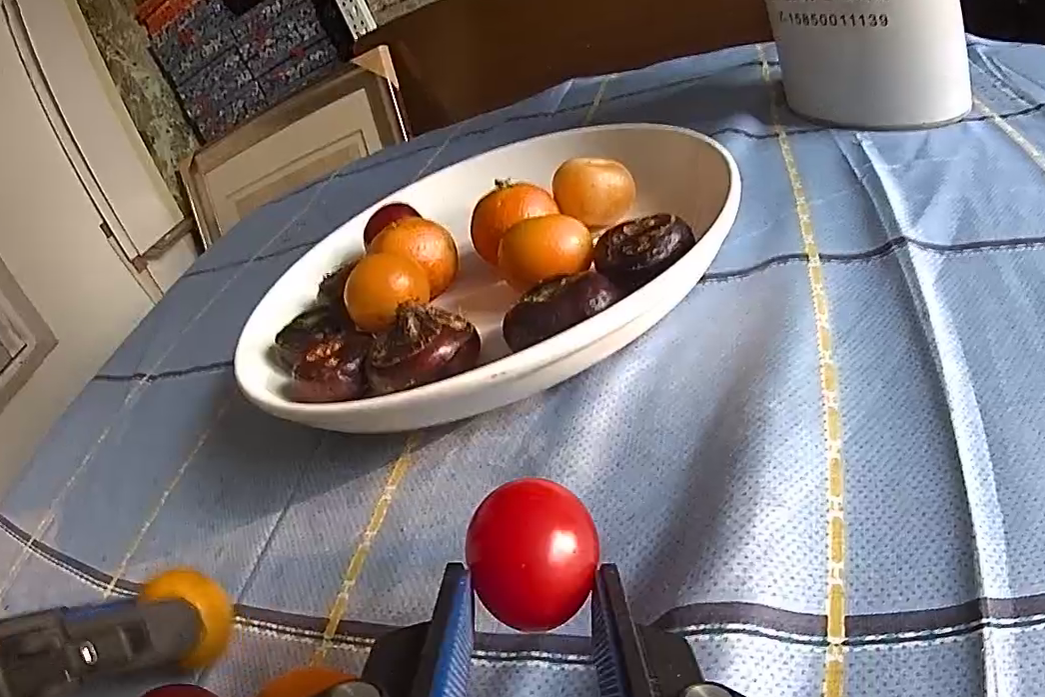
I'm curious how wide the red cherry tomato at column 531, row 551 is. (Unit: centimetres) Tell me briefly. Looks like 2.6 centimetres.
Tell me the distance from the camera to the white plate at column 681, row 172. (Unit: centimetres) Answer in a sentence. The white plate at column 681, row 172 sits about 28.5 centimetres away.
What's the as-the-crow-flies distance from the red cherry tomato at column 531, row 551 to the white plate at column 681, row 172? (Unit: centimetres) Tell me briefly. About 23.9 centimetres.
